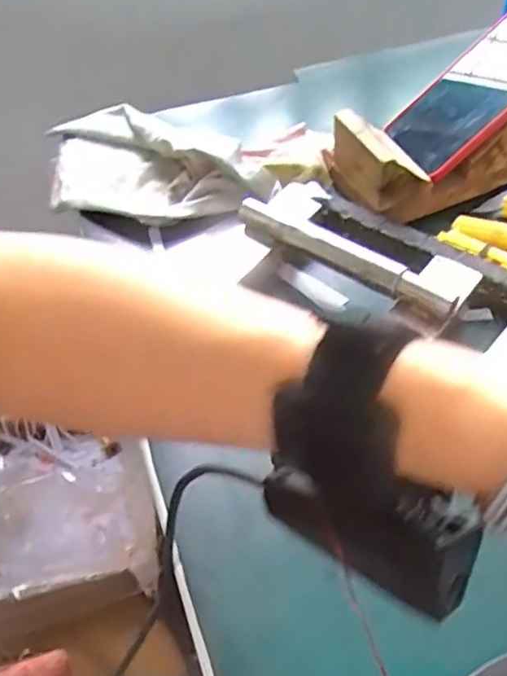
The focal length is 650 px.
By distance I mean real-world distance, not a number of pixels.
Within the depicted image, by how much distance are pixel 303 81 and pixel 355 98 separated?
0.073 metres

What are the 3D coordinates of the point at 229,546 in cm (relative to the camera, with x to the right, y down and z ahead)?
(-1.3, 11.5, 36.0)

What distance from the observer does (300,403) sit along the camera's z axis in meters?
0.174

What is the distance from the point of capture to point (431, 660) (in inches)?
13.01

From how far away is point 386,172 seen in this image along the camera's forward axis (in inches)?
19.54

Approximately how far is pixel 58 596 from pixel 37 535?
20.3 centimetres

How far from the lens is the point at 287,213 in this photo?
50.4 centimetres

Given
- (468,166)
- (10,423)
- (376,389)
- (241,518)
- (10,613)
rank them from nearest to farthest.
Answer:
1. (376,389)
2. (241,518)
3. (468,166)
4. (10,613)
5. (10,423)

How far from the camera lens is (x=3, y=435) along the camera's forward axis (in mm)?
985

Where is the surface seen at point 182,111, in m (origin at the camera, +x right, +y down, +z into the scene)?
(-0.073, -0.233, 0.672)

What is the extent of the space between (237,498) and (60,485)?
50.8cm

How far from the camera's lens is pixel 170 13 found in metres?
1.053

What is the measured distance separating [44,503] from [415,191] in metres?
0.599

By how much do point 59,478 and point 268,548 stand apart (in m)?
0.516

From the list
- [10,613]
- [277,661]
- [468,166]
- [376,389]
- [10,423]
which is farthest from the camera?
[10,423]

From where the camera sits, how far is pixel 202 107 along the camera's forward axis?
0.678 metres

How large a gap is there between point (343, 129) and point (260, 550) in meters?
0.342

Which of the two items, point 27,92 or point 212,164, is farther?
point 27,92

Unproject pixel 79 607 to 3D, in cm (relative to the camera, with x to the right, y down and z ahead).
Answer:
(-17.8, 27.6, 67.6)

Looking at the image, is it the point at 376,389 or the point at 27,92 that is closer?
the point at 376,389

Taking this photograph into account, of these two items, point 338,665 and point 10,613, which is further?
point 10,613

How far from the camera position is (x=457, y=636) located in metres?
0.331

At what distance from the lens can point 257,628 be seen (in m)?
0.340
